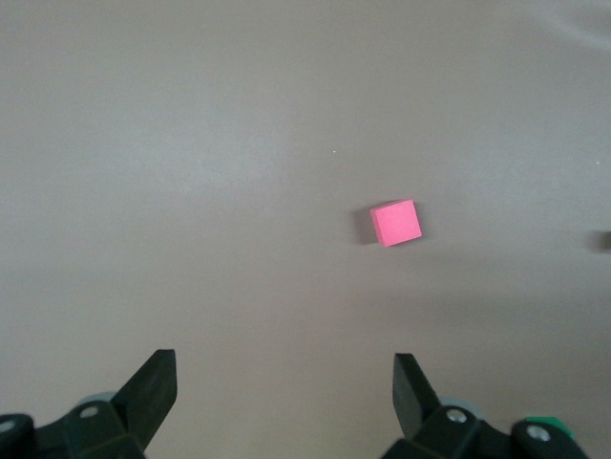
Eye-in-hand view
Operator: how far away is pixel column 102, row 236 from the camera in this shot
Report lengths in m.
Robot: Approximately 0.65 m.
Operator: How far is pixel column 571, row 29 from where the picture was taken? Report lengths in m.
Robot: Its depth is about 0.59 m.
Operator: Not the pixel distance, the real one: how far is pixel column 474, row 332 from pixel column 95, row 150? Report lengths in m.
Robot: My estimate is 0.73 m.
Operator: Need depth of pixel column 125, row 33 from the camera. Report lengths in m.
Robot: Its depth is about 0.62 m.
